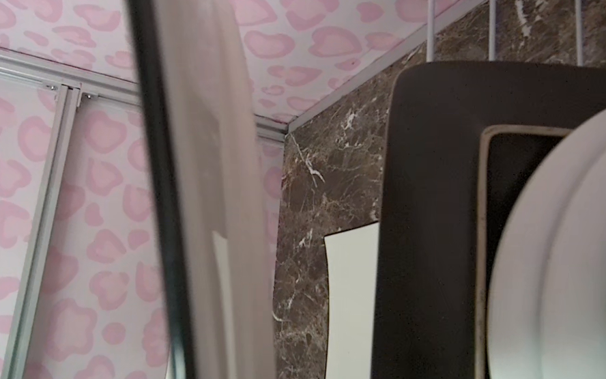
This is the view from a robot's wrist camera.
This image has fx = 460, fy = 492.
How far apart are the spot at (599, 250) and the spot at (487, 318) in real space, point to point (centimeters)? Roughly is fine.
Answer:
~4 cm
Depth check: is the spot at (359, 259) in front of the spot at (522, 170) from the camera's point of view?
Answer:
no
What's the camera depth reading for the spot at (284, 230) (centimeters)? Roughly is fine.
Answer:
~79 cm
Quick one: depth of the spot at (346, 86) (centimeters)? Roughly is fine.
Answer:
~69 cm
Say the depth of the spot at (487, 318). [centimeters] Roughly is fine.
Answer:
~19 cm
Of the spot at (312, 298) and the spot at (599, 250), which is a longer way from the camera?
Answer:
the spot at (312, 298)
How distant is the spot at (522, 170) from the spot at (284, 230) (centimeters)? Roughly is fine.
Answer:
~61 cm
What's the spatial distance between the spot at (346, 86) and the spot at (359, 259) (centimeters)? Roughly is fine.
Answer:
~25 cm
